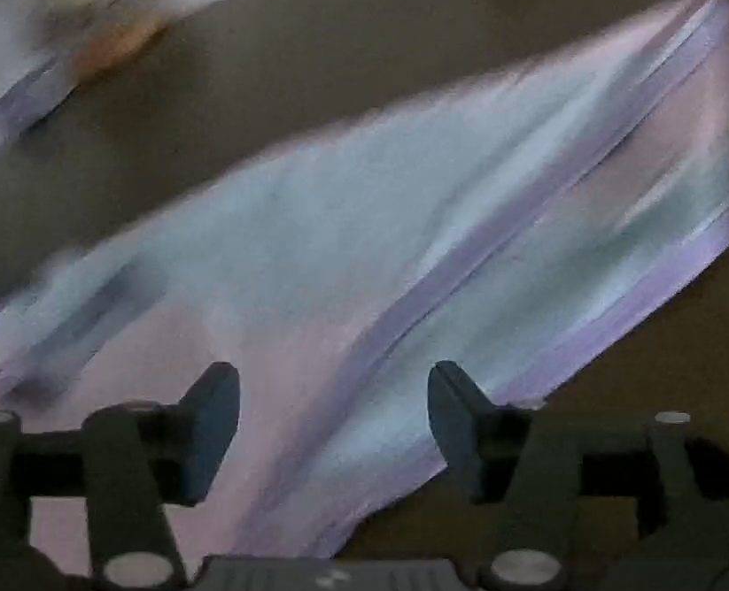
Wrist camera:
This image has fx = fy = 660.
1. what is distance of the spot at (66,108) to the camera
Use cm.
93.1 centimetres
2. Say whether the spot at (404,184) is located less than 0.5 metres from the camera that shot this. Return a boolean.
true
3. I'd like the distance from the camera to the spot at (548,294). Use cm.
22.5 centimetres
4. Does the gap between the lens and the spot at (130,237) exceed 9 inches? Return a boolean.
true
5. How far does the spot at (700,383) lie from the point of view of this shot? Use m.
0.177 metres
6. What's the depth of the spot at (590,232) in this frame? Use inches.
9.1 inches
